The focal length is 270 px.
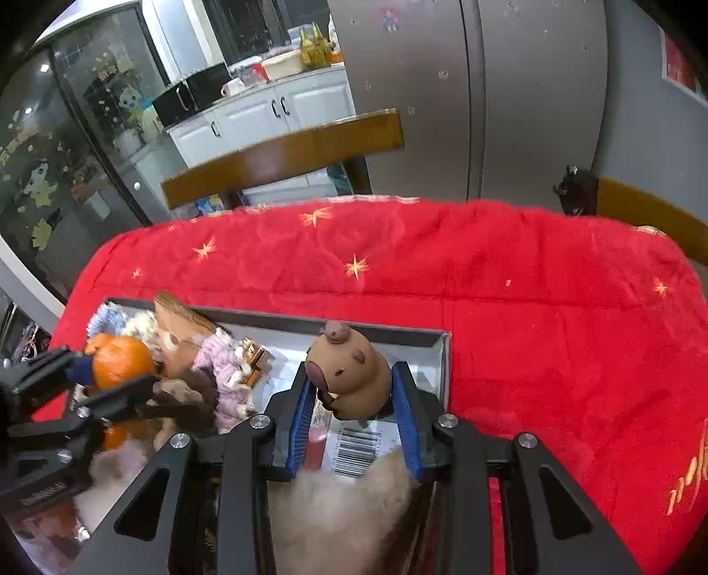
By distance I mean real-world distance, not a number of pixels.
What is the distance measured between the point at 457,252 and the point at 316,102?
57.94 inches

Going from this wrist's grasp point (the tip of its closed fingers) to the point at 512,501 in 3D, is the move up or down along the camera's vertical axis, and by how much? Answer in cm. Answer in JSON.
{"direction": "down", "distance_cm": 2.1}

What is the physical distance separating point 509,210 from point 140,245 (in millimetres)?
477

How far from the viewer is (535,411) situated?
115 mm

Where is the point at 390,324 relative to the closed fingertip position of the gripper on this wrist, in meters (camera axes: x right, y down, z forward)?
(0.021, -0.022, 0.038)

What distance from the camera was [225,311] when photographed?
0.515 ft

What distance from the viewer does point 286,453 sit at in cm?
6.9

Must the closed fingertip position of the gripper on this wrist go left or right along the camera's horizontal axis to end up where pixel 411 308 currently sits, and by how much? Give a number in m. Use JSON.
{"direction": "right", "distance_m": 0.035}

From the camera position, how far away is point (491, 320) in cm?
15.3

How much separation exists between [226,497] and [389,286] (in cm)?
15.6

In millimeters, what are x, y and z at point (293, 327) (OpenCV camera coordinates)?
(-34, 15, 151)

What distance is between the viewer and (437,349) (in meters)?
0.126

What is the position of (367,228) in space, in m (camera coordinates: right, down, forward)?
(0.011, -0.059, 0.215)

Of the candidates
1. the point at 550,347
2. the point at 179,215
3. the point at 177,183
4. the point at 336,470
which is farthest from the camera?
the point at 179,215

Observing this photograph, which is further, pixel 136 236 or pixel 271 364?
pixel 136 236

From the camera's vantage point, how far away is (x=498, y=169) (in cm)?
95.0

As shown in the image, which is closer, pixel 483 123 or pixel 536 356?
pixel 536 356

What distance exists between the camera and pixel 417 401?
0.091m

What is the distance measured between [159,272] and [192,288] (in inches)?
3.18

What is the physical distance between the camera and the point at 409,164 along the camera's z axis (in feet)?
3.008

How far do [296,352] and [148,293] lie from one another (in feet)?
0.741

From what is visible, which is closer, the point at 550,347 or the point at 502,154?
the point at 550,347

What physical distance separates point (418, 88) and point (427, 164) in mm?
304

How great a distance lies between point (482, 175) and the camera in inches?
37.20

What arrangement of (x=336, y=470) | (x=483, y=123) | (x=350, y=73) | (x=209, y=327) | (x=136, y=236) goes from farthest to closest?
1. (x=483, y=123)
2. (x=350, y=73)
3. (x=136, y=236)
4. (x=209, y=327)
5. (x=336, y=470)

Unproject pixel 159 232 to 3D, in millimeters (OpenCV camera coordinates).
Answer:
(-290, -103, 321)

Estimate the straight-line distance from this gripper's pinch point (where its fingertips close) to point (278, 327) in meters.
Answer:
0.056
